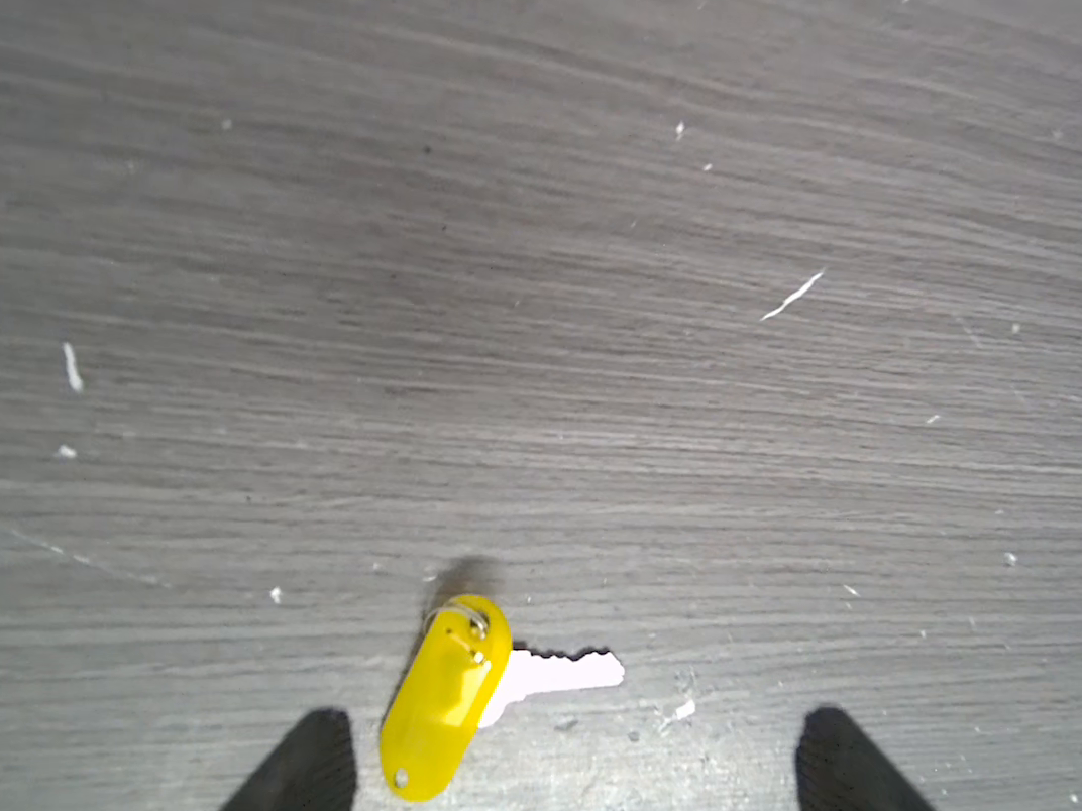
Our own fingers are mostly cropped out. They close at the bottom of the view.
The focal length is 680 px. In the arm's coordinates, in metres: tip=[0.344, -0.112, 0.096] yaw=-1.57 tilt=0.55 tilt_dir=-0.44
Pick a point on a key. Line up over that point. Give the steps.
Key: pixel (443, 700)
Spot straight below the gripper: (477, 582)
Offset right in the image ≈ -0.010 m
Offset up in the image ≈ -0.023 m
Image right, in the arm's axes = (cos(yaw), sin(yaw)) = (cos(-1.57), sin(-1.57)) = (0.001, -1.000)
Image up, in the arm's axes = (-sin(yaw), cos(yaw)) = (1.000, 0.001)
Move = offset right × image right + offset up × image up = -0.010 × (0.001, -1.000) + (-0.023) × (1.000, 0.001) = (-0.023, 0.010) m
Goal = tip + move = (0.344, -0.112) + (-0.023, 0.010) = (0.321, -0.102) m
Length of the move = √((-0.023)² + 0.010²) = 0.025 m
Lined up already (within 0.02 m)? 0.025 ≥ 0.02, so no
